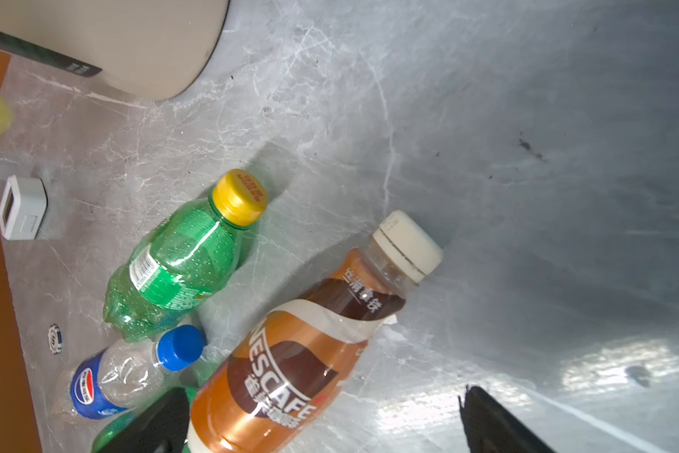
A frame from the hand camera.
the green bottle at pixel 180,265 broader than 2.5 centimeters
yes
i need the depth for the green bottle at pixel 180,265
167 millimeters or so.
